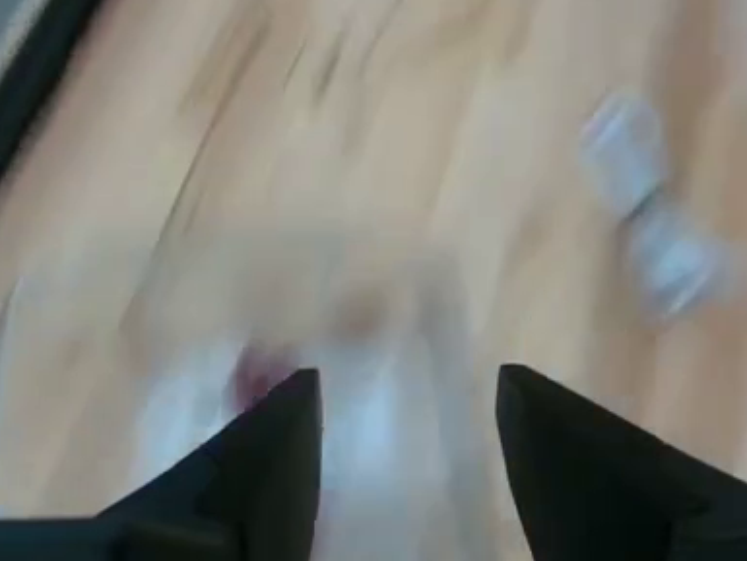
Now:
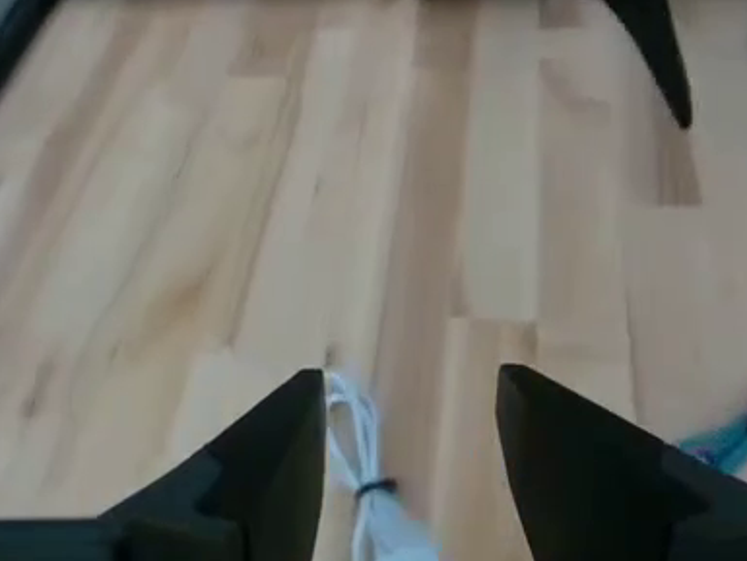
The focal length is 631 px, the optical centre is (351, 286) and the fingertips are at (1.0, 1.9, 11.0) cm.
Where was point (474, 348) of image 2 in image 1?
[734, 130]
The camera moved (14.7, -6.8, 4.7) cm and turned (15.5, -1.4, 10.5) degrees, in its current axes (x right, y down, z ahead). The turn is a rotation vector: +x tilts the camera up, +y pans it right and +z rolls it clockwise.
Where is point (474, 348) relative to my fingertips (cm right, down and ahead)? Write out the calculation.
Match in image 1: (734, 130)
Lens distortion: small
Corrected for the turn = (734, 130) rotated by (-15.5, 1.4, -10.5) degrees = (720, 236)
Disparity in x = 720 - 474 = 246 px
Pixels from centre = 720 - 351 = 369 px
Depth = (focal length * move right - pixels from centre * move ahead) / disparity = (631 * 14.7 - 369 * 4.7) / 246 = (9275.7 - 1734.3) / 246 = 7541.4 / 246 = 30.7 cm
Right of the camera = (x - centre x) * depth / focal length = (474 - 351) * 30.7 / 631 = 6.0 cm
Down from the camera = (y - centre y) * depth / focal length = (348 - 286) * 30.7 / 631 = 3.0 cm
From the fingertips = (right, down, depth) - fingertips = (6.0, 3.0, 30.7) - (1.0, 1.9, 11.0) = (5.0, 1.1, 19.7) cm
Between the fingers? no
